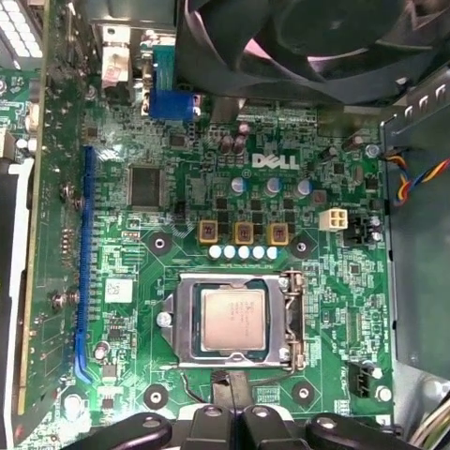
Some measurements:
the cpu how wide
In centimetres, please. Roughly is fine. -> Close to 3 centimeters.
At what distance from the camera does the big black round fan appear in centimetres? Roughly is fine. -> I'd estimate 12 centimeters.
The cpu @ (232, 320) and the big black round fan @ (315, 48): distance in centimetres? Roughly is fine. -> ~12 centimeters
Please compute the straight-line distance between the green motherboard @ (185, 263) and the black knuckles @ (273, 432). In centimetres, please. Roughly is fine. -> It's about 11 centimeters.
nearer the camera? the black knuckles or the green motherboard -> That's the black knuckles.
